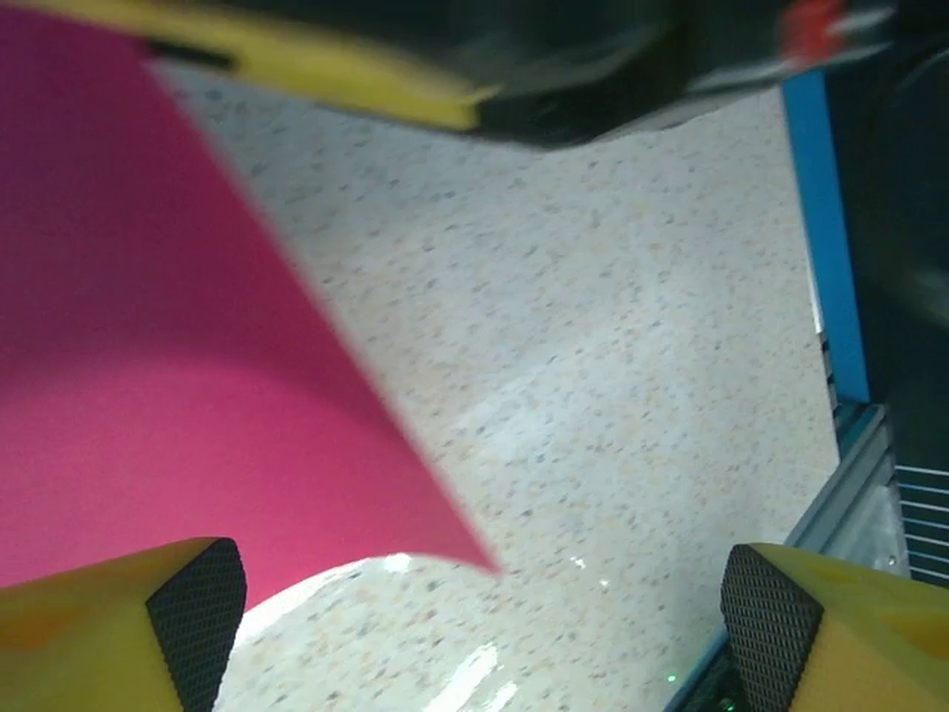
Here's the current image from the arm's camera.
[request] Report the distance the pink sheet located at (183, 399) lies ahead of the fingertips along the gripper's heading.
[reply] 0.066 m
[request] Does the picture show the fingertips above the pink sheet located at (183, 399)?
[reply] no
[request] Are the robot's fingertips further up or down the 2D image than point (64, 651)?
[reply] up
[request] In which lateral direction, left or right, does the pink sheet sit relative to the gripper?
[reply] left
